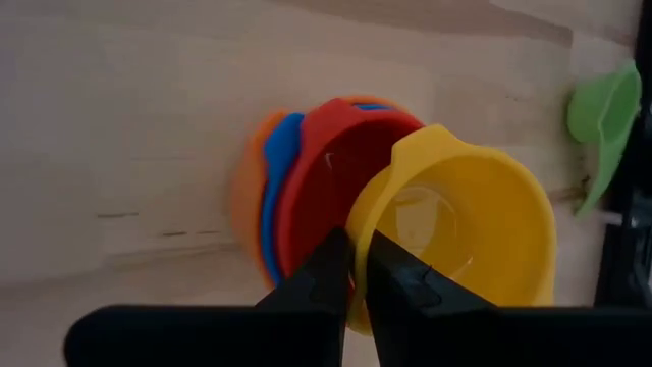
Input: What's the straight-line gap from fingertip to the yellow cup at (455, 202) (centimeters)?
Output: roughly 4.6 cm
